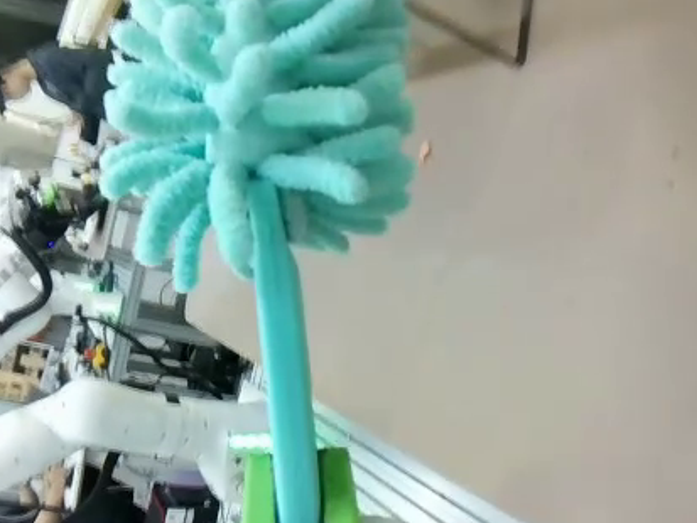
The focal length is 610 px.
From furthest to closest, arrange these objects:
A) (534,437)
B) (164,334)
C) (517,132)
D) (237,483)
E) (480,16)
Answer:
(164,334), (237,483), (480,16), (517,132), (534,437)

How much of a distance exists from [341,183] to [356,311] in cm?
56.9

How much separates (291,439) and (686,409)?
325 mm

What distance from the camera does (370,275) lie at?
0.674m

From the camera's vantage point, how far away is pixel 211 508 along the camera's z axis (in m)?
2.242

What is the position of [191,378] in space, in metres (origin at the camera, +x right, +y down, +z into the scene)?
(-0.746, 0.559, 2.807)

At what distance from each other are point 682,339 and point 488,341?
18.1 cm

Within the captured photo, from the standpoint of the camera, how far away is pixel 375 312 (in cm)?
65.0

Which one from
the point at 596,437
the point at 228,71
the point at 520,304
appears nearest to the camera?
the point at 228,71

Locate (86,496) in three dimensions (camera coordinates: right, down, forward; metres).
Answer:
(-1.176, 1.066, 2.445)

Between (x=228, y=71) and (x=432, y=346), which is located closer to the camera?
(x=228, y=71)

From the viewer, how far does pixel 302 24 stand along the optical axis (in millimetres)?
119

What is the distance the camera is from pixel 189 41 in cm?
11.9

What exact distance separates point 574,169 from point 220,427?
763mm

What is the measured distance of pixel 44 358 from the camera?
3056 mm

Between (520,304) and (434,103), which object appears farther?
(434,103)

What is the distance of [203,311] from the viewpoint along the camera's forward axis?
1.107 metres

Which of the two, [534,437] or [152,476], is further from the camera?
[152,476]

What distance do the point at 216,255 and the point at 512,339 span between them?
28.75 inches

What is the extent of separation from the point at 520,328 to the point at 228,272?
0.653m

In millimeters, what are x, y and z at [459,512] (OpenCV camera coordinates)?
(134, 287, 660)

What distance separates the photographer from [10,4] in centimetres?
558.9

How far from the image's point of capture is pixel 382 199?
14.1 centimetres
